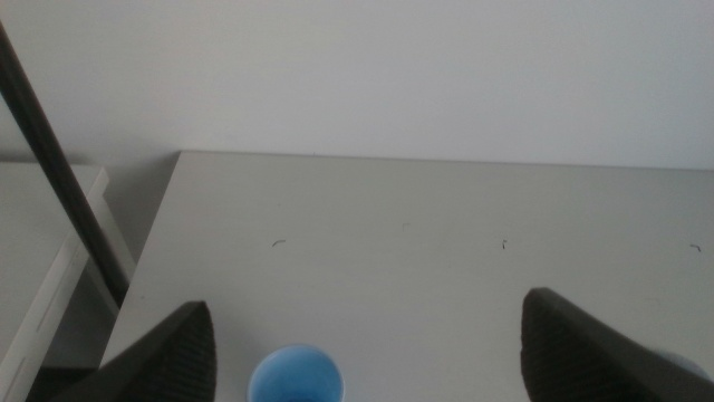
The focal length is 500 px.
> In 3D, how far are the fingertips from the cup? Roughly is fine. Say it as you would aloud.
Thirty-one centimetres.
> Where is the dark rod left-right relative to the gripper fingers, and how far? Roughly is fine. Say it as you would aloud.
Twenty-five centimetres to the left.
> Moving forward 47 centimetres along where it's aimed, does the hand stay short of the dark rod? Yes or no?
No.
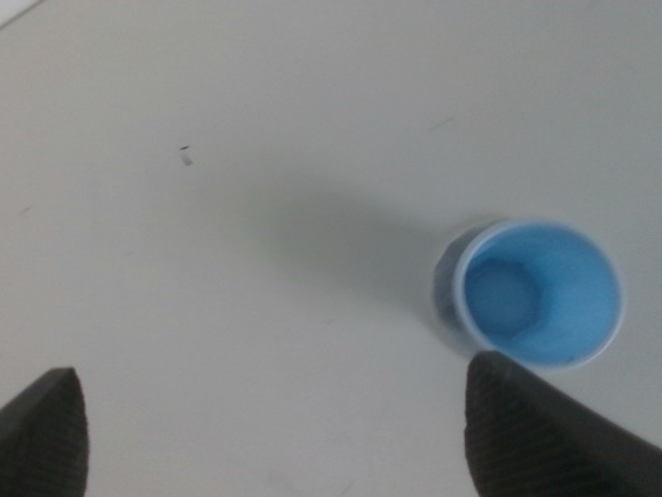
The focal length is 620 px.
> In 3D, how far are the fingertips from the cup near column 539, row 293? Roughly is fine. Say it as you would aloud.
Twenty-eight centimetres.
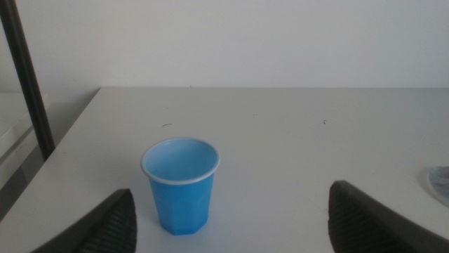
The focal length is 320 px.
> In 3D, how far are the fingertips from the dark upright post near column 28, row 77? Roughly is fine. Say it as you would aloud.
Thirty-nine centimetres.
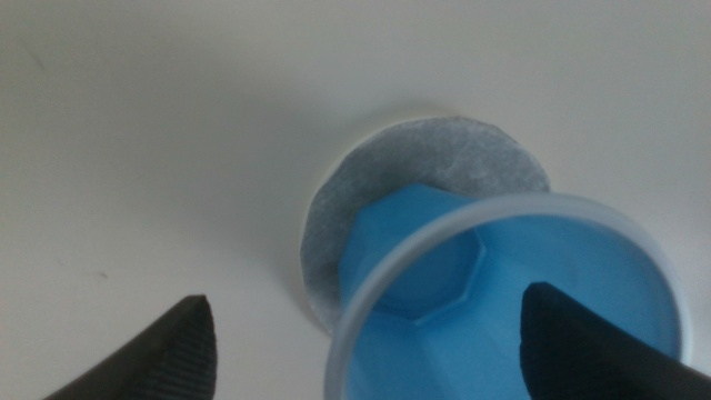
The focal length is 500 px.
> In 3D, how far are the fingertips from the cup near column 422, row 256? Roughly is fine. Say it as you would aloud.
Five centimetres.
